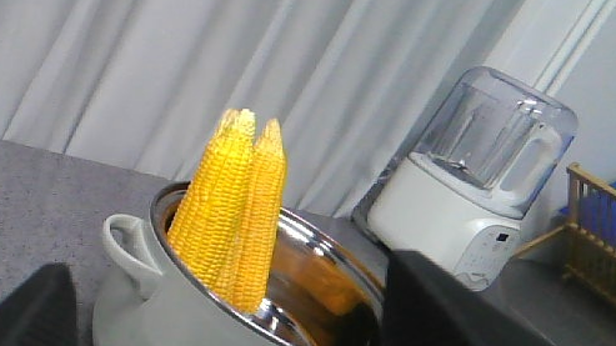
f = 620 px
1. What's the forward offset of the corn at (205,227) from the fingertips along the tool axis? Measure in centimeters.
About 31.3 cm, forward only.
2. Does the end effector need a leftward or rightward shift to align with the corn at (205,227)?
The answer is left.
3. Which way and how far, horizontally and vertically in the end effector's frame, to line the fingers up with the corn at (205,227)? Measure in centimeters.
Go 1.1 cm left and 16.1 cm down.
